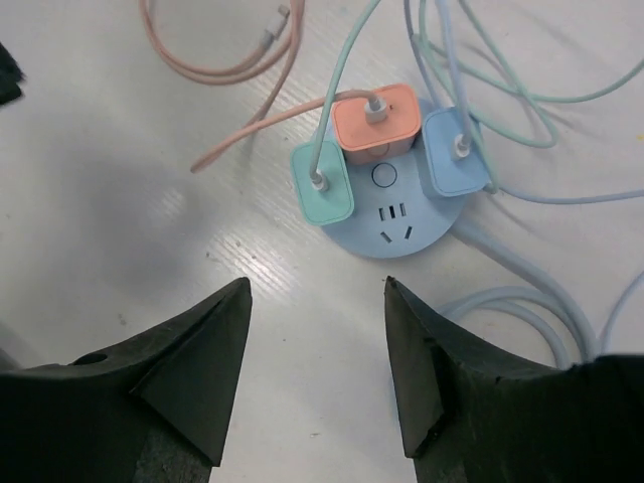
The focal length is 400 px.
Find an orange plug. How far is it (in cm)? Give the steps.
Location: (365, 143)
Edge pixels: (338, 138), (420, 111)
Size in pixels = √((420 − 338)² + (138 − 111)²) = 86 px
Physical size ≈ 4.0 cm
Distance = focal length × physical size / size in pixels = 400 × 4.0 / 86 = 18.6 cm
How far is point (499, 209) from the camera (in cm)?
25.3
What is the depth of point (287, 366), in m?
0.28
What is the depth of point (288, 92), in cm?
26.2
